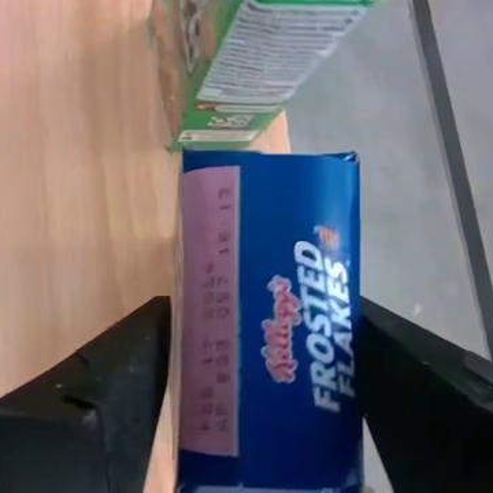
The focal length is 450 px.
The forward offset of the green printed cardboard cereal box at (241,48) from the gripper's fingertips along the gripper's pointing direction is 4.3cm.
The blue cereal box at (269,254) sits 3.0cm from the gripper's fingertips.
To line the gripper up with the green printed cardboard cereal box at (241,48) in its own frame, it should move 0.6cm to the left and 6.4cm up.
